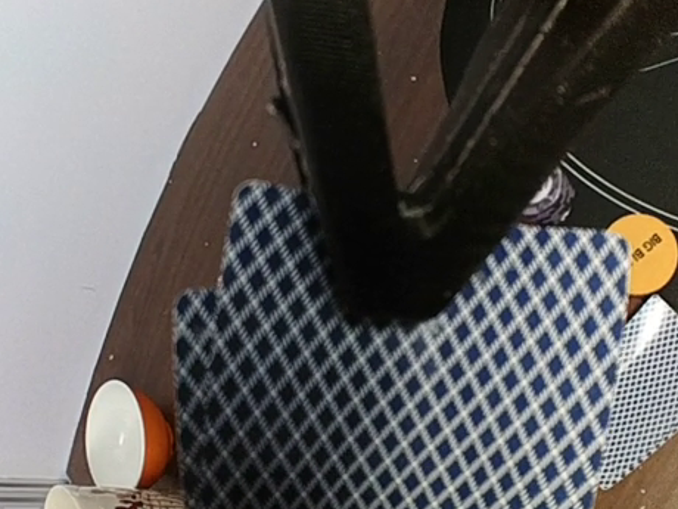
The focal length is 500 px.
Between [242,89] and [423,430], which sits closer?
[423,430]

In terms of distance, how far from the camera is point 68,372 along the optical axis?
569 millimetres

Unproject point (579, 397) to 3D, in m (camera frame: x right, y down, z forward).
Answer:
(0.031, 0.019, 0.057)

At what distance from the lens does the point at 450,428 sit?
0.059m

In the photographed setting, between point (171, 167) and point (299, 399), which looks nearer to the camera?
point (299, 399)

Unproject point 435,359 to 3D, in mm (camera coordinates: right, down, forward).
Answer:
(12, 13, 60)

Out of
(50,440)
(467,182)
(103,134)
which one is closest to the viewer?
(467,182)

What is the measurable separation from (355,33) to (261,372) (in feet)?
0.139

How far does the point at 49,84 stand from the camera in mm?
450

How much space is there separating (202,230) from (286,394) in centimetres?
46.2

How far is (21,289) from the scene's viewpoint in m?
0.498

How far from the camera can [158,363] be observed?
1.615ft

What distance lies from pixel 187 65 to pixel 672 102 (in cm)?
51.4

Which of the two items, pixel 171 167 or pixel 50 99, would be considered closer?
pixel 50 99

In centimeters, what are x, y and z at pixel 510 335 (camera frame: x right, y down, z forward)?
(2.2, 1.0, 5.9)

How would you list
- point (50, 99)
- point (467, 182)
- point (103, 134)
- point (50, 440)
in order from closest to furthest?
point (467, 182) → point (50, 99) → point (103, 134) → point (50, 440)

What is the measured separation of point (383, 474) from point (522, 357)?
0.024 metres

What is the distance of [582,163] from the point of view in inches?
11.31

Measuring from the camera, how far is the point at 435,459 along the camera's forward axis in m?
0.059

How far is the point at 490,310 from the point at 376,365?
16 millimetres

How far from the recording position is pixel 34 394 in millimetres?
541

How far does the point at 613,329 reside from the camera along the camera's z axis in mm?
57

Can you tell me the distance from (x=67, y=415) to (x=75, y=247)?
235 mm
